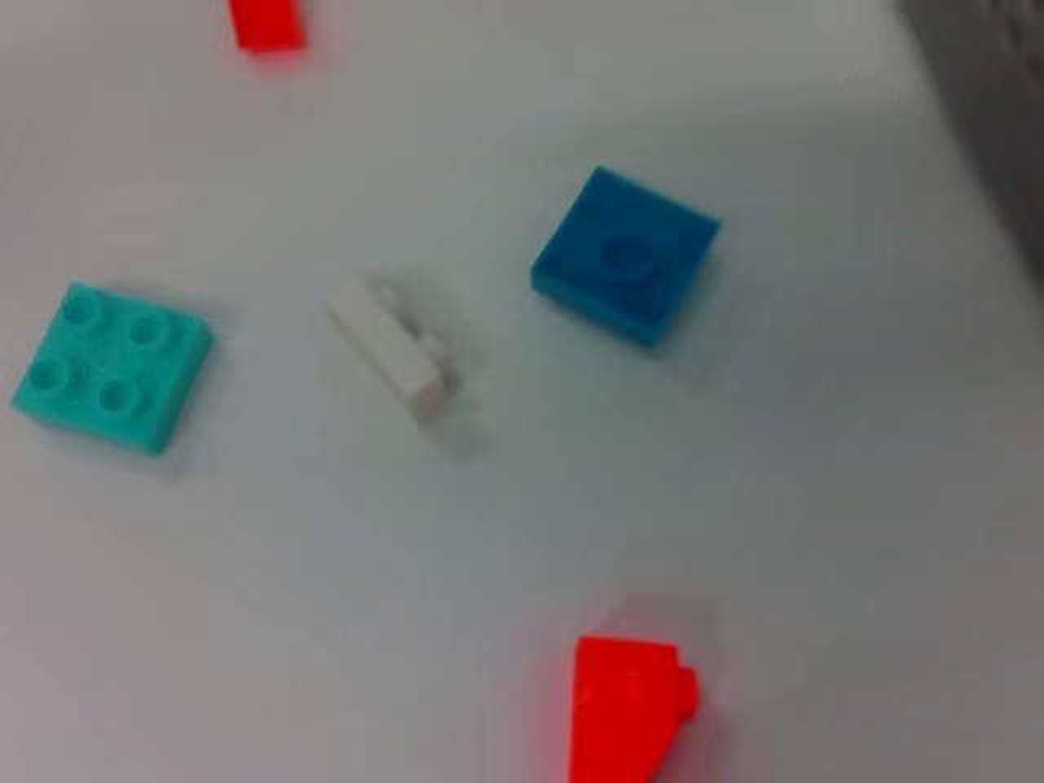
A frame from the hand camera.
**Question:** If the photo is cropped starting at the lower edge, would the red block near (x=632, y=692) be removed before the blue block near (x=622, y=261)?
**Answer:** yes

**Question:** Suppose the robot picks up the white block near (x=376, y=318), then the blue block near (x=622, y=261). Which way does its hand move between the picks, left or right?
**Answer:** right

**Question:** After rotating the frame by 180°, which direction from the red block near (x=632, y=692), left or right, would you look to find the white block near (x=376, y=318)?
**Answer:** right

